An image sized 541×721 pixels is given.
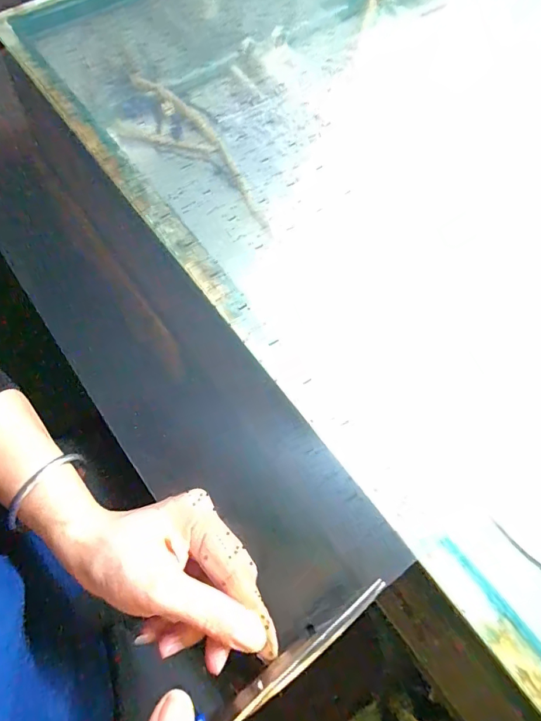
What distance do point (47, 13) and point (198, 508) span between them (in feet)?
1.744

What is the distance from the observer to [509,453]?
1.626ft

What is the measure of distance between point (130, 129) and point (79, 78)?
0.087m

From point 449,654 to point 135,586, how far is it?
1.105ft

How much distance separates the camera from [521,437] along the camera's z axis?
0.494m

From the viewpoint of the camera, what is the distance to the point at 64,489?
0.832 ft

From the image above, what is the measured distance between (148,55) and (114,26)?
0.066m

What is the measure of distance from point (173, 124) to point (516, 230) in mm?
440

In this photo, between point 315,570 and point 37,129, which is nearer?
point 315,570

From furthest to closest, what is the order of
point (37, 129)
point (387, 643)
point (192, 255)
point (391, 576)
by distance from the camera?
point (387, 643) → point (37, 129) → point (192, 255) → point (391, 576)

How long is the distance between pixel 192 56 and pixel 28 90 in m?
0.296

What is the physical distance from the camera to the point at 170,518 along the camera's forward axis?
0.244 meters

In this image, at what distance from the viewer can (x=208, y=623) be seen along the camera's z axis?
222 mm

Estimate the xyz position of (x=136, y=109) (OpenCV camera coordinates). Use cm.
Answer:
(-20.2, -37.0, 58.5)

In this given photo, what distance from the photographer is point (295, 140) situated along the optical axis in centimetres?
36.9

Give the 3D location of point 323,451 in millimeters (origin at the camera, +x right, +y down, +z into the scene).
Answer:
(26, 51, 260)

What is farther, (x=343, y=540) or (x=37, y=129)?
(x=37, y=129)

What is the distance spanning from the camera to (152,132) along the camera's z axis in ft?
1.880

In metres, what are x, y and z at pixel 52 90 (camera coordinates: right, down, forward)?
(-0.209, -0.257, 0.364)

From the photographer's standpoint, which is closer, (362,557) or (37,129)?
(362,557)

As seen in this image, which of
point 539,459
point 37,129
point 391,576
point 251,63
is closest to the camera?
point 391,576

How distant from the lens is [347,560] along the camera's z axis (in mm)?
243

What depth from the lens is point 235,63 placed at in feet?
2.052
